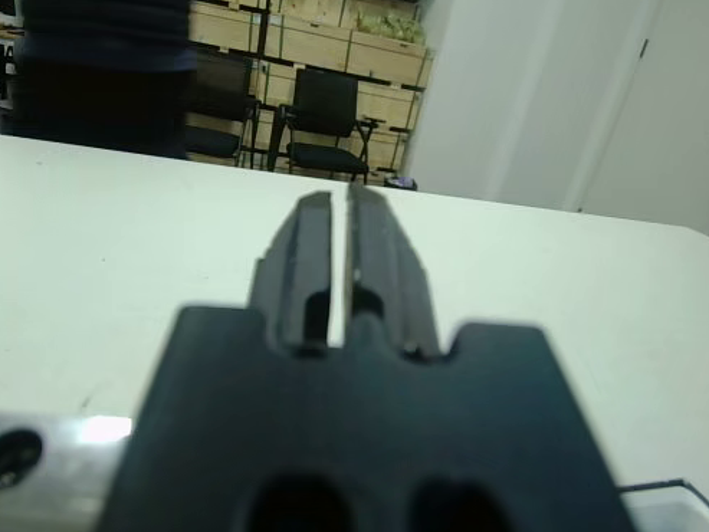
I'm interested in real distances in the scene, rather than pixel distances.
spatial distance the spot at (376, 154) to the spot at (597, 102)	133.3 centimetres
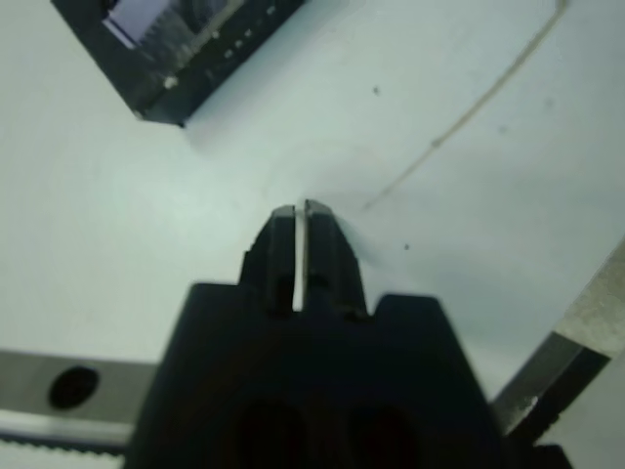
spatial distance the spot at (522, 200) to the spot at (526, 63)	4.7 centimetres
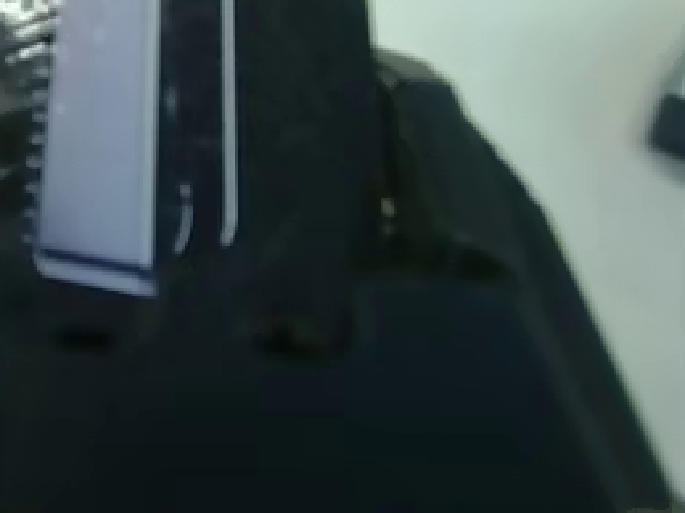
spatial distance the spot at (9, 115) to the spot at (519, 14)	18.6 centimetres
